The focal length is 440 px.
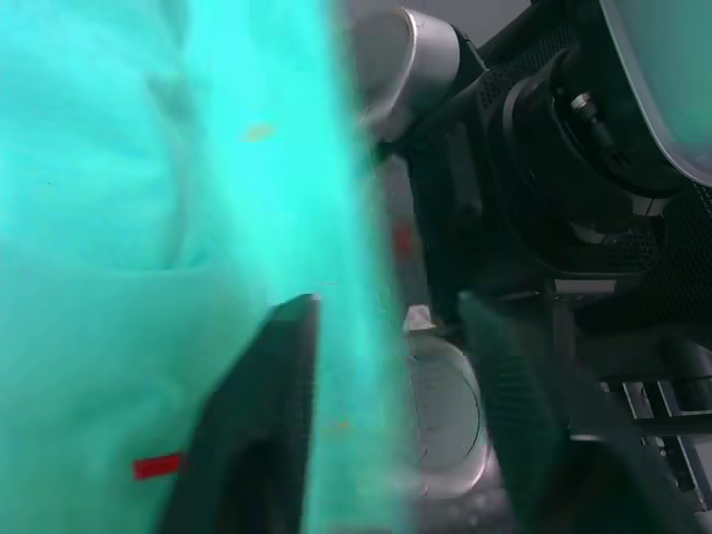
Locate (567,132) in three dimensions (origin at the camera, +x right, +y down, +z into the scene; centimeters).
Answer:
(8.9, -5.7, 18.2)

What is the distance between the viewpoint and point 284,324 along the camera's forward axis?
85mm

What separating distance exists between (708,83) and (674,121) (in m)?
0.013

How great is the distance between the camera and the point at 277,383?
71 millimetres

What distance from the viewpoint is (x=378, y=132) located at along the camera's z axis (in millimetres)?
324

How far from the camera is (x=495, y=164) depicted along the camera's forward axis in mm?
212

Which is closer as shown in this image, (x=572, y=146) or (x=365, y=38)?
(x=572, y=146)

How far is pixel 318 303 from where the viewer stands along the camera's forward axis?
9.5cm

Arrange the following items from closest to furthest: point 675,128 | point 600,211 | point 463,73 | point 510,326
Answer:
point 510,326, point 675,128, point 600,211, point 463,73

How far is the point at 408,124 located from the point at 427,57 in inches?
1.82

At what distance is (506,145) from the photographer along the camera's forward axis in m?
0.209

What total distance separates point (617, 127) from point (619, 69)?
0.020m

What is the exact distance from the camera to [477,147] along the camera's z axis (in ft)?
0.735

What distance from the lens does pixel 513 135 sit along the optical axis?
0.680 ft

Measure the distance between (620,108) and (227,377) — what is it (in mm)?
163

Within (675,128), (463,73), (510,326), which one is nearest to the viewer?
(510,326)

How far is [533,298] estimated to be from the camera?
218 mm

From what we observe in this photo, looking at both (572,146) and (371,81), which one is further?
(371,81)

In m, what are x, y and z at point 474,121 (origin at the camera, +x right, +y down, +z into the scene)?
(0.063, -0.078, 0.230)

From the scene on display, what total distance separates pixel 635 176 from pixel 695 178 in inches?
0.99

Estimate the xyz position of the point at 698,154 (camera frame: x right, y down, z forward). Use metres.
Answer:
(0.114, -0.038, 0.143)

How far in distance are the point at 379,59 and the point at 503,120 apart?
0.136m

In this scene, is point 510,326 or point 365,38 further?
point 365,38
